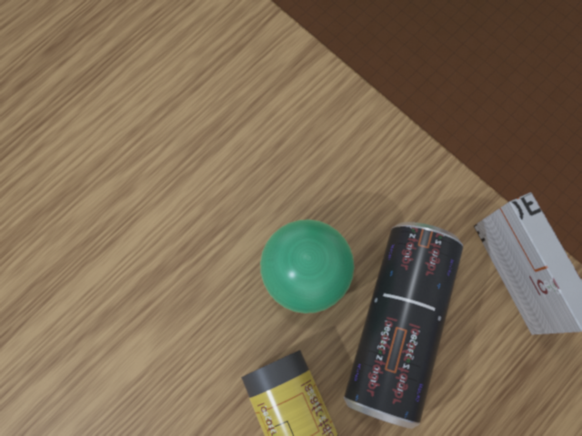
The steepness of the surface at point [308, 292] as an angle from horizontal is 41 deg.
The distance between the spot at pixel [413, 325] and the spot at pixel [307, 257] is 8.3 centimeters.
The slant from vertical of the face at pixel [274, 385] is 83 deg.
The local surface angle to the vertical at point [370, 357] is 43 deg.
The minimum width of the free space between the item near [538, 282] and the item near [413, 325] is 2.7 centimeters.
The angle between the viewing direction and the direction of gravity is 14 deg.
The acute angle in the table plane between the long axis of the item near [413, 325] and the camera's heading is 18 deg.
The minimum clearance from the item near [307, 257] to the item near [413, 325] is 1.8 centimeters.
